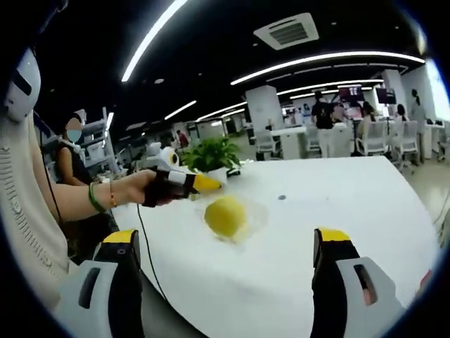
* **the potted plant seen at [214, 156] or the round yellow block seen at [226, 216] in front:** The round yellow block
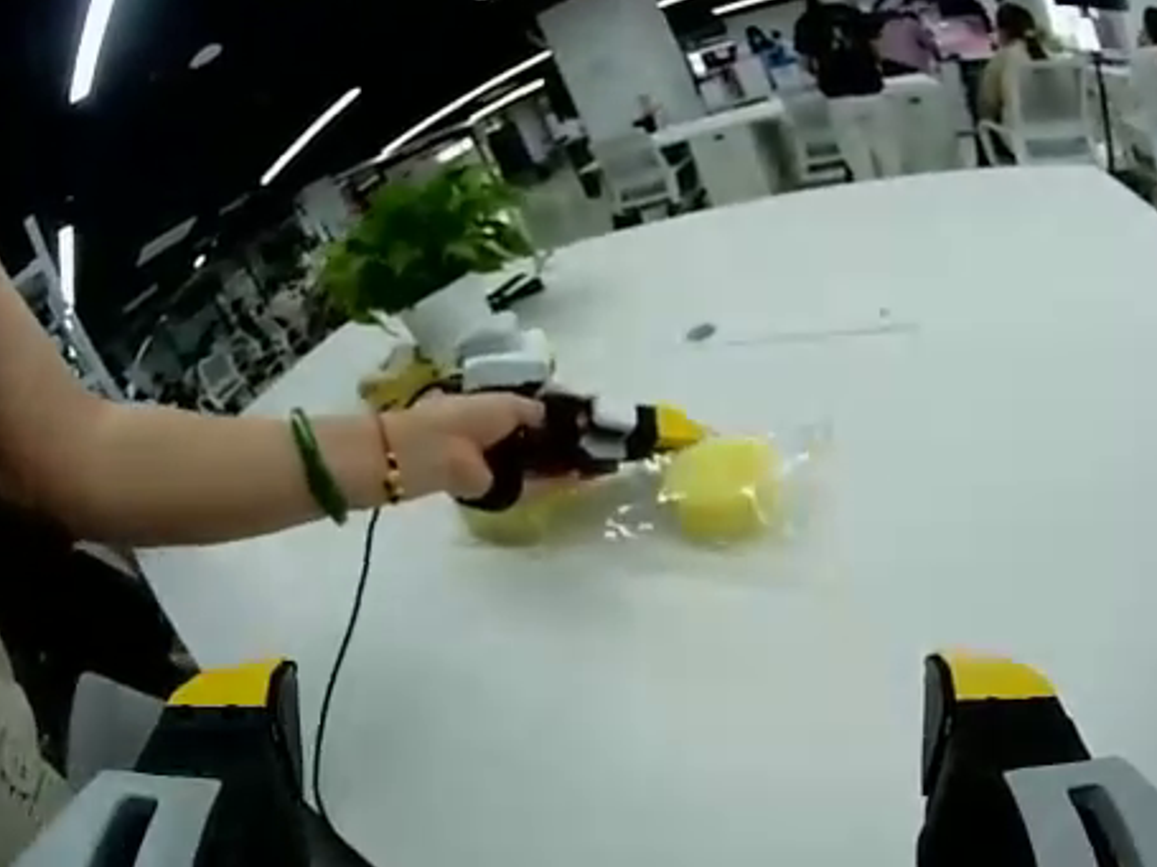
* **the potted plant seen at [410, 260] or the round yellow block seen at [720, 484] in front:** The round yellow block
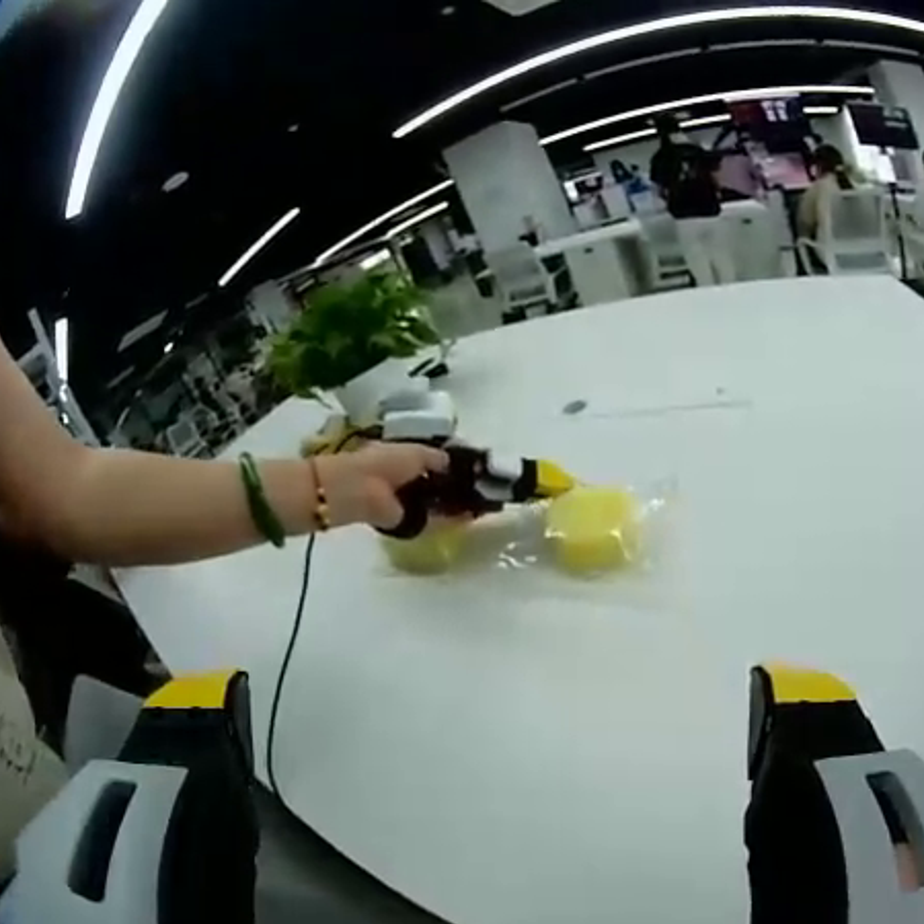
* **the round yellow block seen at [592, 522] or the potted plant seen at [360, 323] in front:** The round yellow block
